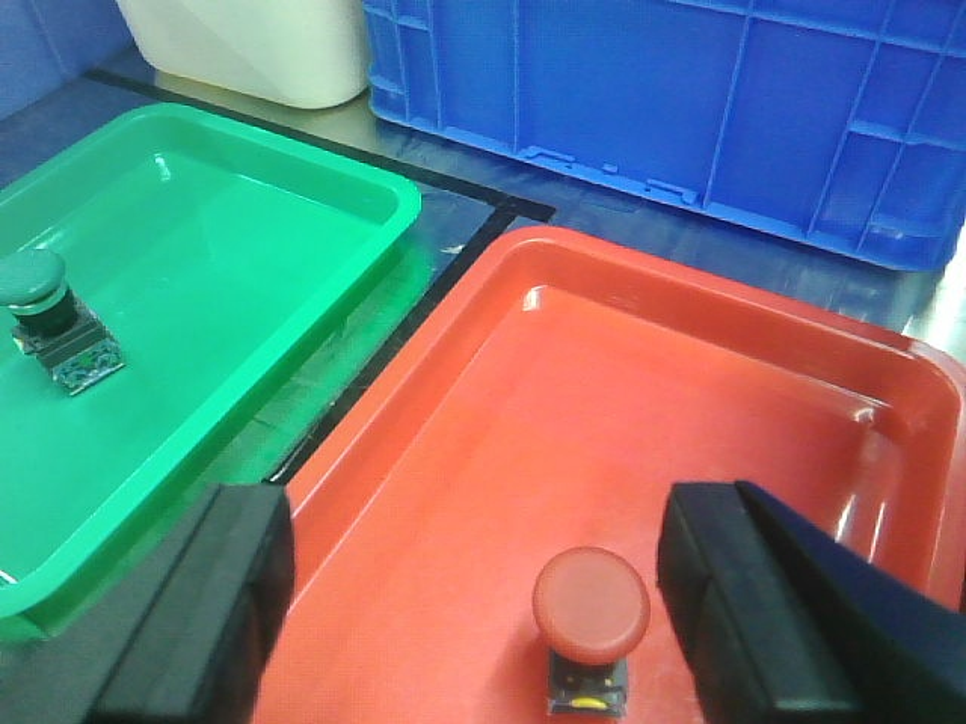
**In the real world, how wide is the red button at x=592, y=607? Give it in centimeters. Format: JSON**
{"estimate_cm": 3.7}

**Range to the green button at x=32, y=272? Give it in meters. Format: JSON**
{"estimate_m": 0.366}

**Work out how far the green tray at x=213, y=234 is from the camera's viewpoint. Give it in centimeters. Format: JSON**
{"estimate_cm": 50.1}

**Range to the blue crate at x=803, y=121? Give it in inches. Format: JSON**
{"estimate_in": 16.4}

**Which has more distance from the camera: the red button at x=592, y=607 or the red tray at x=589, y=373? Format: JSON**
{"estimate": "red tray"}

